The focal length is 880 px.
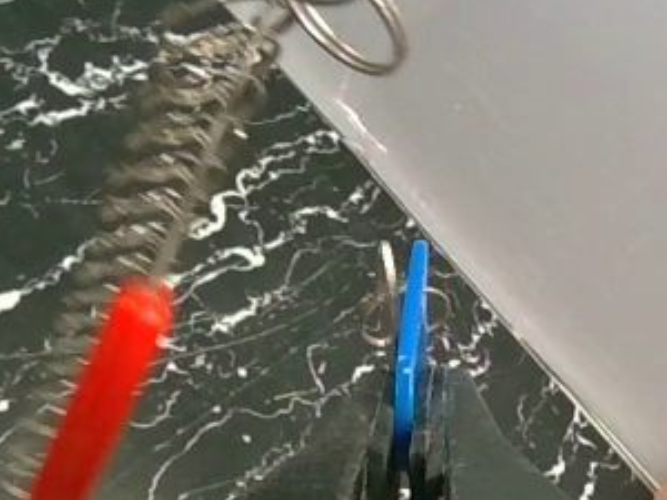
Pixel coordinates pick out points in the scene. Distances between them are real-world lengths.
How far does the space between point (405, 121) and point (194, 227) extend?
0.786ft

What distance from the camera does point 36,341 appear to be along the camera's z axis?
541 mm

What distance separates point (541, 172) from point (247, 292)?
0.273 meters

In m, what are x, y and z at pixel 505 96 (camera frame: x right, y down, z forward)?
(0.146, -0.130, 0.733)

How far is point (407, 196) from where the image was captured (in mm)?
800

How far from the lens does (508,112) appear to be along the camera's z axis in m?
0.736

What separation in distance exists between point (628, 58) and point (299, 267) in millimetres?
303

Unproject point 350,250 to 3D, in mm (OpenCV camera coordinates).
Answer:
(15, 0, 726)

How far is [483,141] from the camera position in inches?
29.83

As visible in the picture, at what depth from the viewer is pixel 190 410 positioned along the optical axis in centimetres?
56.5

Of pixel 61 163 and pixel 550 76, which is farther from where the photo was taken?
pixel 550 76

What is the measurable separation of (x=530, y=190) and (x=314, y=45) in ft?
0.791

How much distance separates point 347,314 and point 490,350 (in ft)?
0.465

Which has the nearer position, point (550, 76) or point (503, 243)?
point (550, 76)

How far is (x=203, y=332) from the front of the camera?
0.605 metres

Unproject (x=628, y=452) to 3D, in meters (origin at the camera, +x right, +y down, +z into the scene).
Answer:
(0.266, 0.183, 0.758)

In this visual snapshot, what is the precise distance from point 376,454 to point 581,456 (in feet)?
2.187

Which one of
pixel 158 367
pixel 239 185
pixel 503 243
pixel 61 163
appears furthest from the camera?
pixel 503 243

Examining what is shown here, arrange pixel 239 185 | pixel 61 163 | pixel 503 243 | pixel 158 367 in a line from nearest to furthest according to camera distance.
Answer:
pixel 158 367
pixel 61 163
pixel 239 185
pixel 503 243

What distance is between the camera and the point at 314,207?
732 millimetres

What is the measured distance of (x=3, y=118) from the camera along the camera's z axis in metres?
0.624

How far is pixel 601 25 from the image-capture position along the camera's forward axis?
0.666 meters
